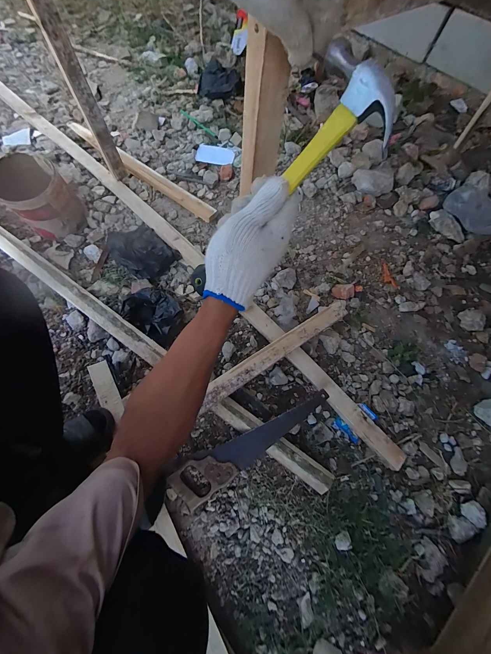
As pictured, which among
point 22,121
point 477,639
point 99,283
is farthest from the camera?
point 22,121

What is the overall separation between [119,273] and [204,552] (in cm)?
75.7

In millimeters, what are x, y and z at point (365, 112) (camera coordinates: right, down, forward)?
(105, -188, 218)

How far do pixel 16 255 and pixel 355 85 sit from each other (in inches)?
36.96

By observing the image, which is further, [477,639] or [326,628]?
[326,628]

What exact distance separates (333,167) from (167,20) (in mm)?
1299

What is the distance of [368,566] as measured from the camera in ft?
1.965

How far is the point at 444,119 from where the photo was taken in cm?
118.0

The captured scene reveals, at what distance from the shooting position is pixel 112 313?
72.7 centimetres

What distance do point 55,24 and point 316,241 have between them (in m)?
0.885

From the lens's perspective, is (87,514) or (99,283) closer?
(87,514)

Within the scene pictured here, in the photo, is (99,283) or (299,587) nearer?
(299,587)

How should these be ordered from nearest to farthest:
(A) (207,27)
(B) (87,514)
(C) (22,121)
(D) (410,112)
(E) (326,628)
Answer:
1. (B) (87,514)
2. (E) (326,628)
3. (C) (22,121)
4. (D) (410,112)
5. (A) (207,27)

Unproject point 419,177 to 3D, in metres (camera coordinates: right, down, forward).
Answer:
(0.723, -0.622, 1.042)

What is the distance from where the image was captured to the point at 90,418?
624 mm

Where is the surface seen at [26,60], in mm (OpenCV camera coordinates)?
(-1051, -1281, 1217)

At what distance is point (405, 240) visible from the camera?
3.148 ft

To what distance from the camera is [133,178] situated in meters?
0.971

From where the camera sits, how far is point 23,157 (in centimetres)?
72.0

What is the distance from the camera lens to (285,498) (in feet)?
2.067

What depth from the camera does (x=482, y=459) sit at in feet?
2.353

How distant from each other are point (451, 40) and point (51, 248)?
1.929m

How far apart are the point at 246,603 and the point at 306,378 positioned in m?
0.496
